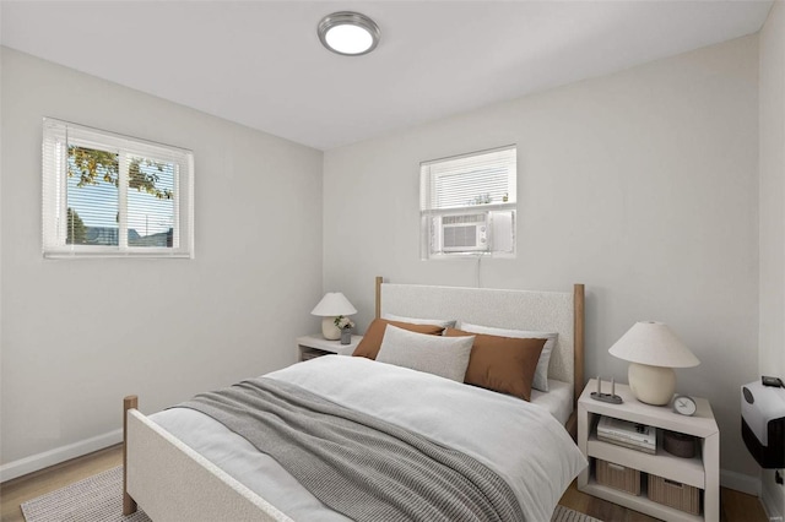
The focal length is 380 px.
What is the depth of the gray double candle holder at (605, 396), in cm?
214.6
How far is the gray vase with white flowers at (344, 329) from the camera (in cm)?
357.4
